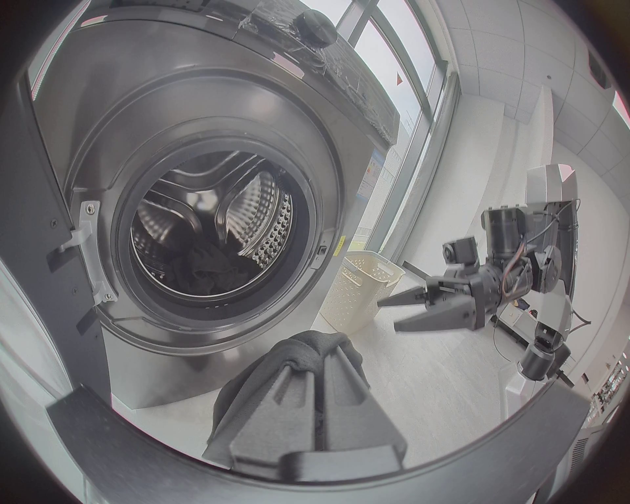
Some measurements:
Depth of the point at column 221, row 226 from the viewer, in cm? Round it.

47 cm.

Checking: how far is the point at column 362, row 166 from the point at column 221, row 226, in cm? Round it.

~42 cm

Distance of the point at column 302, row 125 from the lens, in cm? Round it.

About 20 cm from the camera.

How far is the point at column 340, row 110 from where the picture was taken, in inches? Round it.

Roughly 8 in from the viewpoint.

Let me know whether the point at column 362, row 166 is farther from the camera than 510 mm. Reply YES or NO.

NO

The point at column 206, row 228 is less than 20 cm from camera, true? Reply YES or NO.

NO

